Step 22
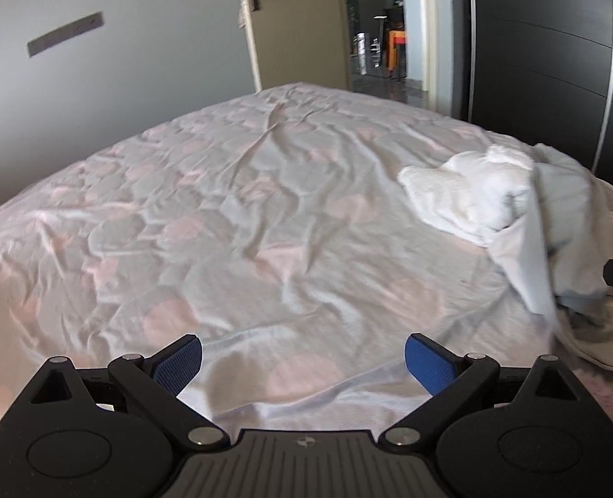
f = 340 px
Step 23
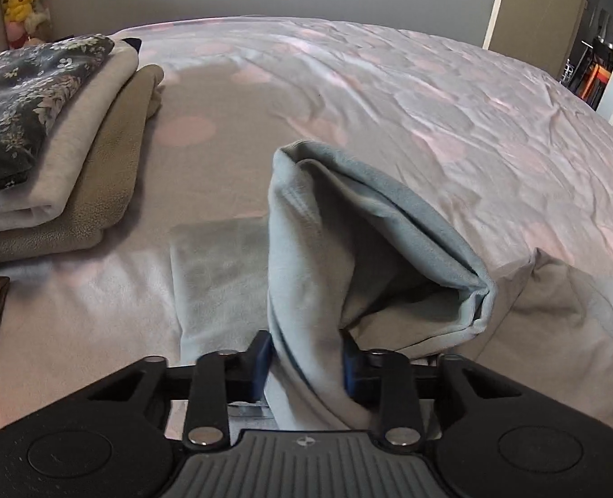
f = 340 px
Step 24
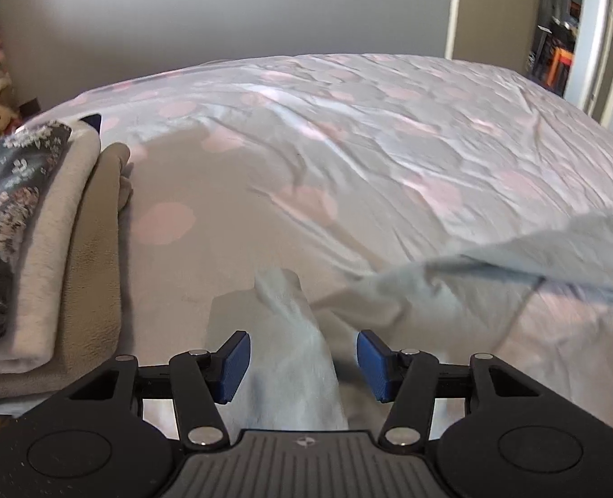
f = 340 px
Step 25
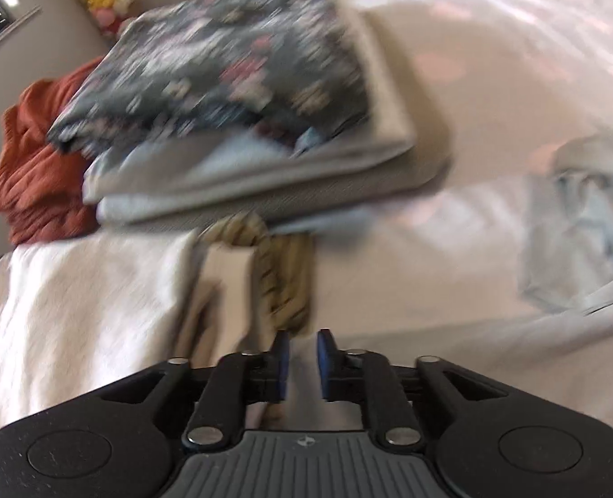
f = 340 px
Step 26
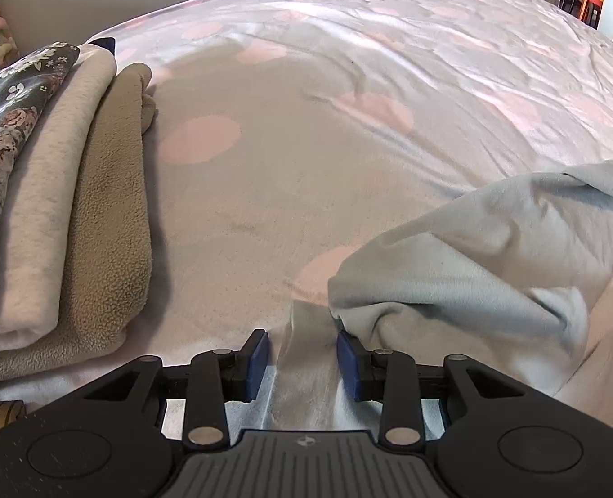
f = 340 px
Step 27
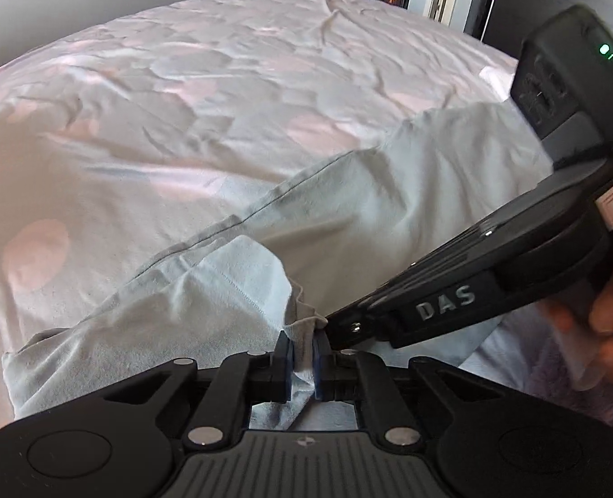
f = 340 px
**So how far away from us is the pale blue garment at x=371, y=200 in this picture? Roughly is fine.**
26 cm from the camera.

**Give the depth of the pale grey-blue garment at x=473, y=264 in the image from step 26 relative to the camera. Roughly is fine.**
Roughly 15 cm from the viewpoint.

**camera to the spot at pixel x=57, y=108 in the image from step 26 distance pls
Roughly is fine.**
17 cm or so.

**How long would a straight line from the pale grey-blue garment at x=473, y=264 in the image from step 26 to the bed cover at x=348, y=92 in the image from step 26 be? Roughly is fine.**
My estimate is 21 cm.

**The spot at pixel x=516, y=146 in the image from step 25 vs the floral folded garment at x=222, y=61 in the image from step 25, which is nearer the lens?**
It looks like the floral folded garment at x=222, y=61 in the image from step 25 is nearer.

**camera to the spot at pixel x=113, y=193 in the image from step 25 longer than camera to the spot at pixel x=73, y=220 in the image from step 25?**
No.

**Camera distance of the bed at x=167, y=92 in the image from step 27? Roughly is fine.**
It's roughly 37 cm from the lens.

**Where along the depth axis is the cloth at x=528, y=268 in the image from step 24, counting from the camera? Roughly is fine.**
Close to 26 cm.

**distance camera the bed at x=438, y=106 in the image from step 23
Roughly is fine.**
Approximately 46 cm.

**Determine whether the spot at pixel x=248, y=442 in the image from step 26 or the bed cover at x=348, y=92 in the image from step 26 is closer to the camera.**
The spot at pixel x=248, y=442 in the image from step 26, it seems.

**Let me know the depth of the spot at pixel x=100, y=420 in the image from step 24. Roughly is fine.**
The depth is 6 cm.

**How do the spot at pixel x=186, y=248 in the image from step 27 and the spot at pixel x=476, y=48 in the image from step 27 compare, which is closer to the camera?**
I'd say the spot at pixel x=186, y=248 in the image from step 27.

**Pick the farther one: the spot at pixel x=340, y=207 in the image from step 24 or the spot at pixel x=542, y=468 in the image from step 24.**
The spot at pixel x=340, y=207 in the image from step 24 is further.

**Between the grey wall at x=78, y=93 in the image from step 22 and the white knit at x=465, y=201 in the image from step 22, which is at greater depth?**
It would be the grey wall.

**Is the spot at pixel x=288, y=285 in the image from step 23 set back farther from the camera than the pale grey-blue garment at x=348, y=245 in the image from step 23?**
No.

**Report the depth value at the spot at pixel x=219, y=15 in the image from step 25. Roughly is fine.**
That's 25 cm.

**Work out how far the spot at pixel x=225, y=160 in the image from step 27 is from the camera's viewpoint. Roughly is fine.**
Close to 29 cm.

